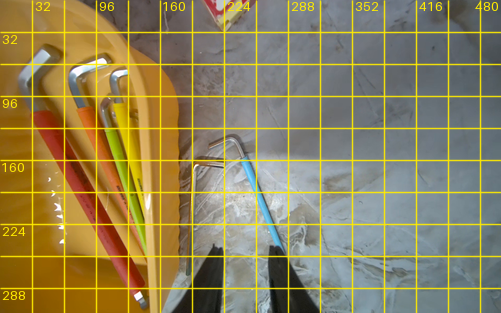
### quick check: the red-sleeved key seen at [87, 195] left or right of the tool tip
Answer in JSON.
{"answer": "left"}

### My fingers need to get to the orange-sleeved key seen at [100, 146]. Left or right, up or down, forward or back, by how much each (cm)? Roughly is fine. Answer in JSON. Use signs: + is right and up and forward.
{"right_cm": -14, "up_cm": 2, "forward_cm": 8}

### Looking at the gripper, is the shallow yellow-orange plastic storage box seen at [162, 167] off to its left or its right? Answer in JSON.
{"answer": "left"}

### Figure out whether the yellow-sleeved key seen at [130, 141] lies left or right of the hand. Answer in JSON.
{"answer": "left"}

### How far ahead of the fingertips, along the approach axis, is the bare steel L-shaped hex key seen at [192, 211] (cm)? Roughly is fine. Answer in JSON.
{"answer_cm": 7}

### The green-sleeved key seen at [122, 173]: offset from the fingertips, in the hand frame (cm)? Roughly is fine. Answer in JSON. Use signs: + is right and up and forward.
{"right_cm": -12, "up_cm": 0, "forward_cm": 8}

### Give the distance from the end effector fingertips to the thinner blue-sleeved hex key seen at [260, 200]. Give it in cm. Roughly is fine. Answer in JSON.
{"answer_cm": 7}

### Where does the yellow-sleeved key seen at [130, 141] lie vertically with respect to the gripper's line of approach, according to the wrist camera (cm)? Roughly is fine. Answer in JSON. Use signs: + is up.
{"up_cm": 3}

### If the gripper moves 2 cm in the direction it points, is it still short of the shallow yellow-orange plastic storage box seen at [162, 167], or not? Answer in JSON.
{"answer": true}

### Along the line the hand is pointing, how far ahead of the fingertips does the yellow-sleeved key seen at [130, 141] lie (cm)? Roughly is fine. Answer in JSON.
{"answer_cm": 8}

